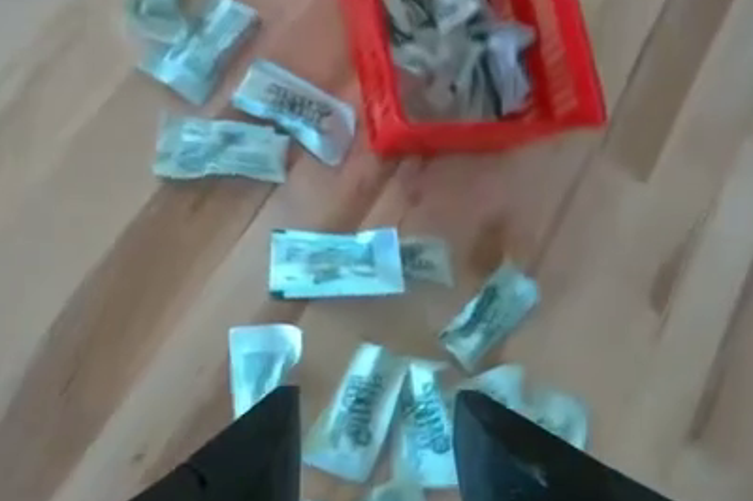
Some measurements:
Input: Is the red perforated plastic basket located at (561, 68) out of reach for the gripper fingertips if they can only go 10cm in a straight line? Write 1 for yes and 0 for no.
Output: 1
Input: Vertical direction only, in the image: which way is the packet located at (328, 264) from the red perforated plastic basket located at (561, 68), up or down?
Output: down
Input: Which sideways direction should the gripper take to line up with the packet?
Output: left
Input: With a forward move of 8cm, do the fingertips end up beyond where they'd be level with the packet? Write 1 for yes and 0 for no.
Output: 0
